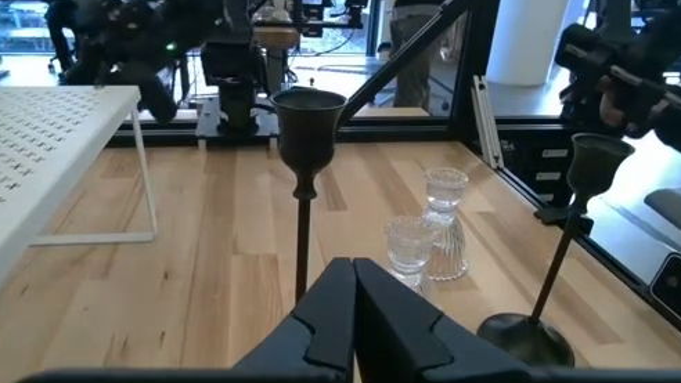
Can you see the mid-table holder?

yes

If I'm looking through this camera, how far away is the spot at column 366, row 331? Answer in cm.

approx. 8.6 centimeters

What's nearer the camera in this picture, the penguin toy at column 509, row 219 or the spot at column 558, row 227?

not in frame

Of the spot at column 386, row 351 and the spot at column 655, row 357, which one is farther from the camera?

the spot at column 655, row 357

